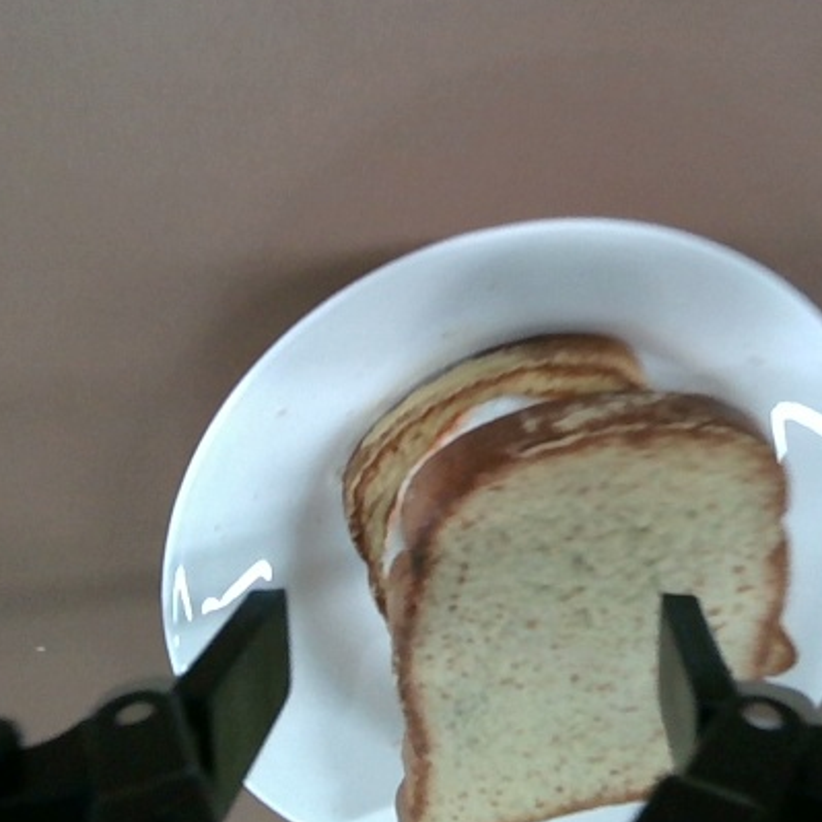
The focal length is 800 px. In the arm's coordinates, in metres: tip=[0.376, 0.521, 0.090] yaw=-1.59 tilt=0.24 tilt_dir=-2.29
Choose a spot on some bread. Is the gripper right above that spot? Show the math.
Bread: at (553, 520)
Going straight down, the gripper lands at: (466, 566)
Gap right in the image ≈ 0.020 m
Gap up in the image ≈ 0.009 m
Image right, in the arm's axes = (cos(yaw), sin(yaw)) = (cos(-1.59), sin(-1.59)) = (-0.019, -1.000)
Image up, in the arm's axes = (-sin(yaw), cos(yaw)) = (1.000, -0.019)
Move = gap right * image right + gap up * image up = 0.020 * (-0.019, -1.000) + 0.009 * (1.000, -0.019) = (0.009, -0.020) m
Goal = tip + move = (0.376, 0.521) + (0.009, -0.020) = (0.385, 0.501) m
Length of the move = sqrt(0.009^2 + (-0.020)^2) = 0.022 m
Lined up (within 0.02 m)? 0.022 >= 0.02, so no
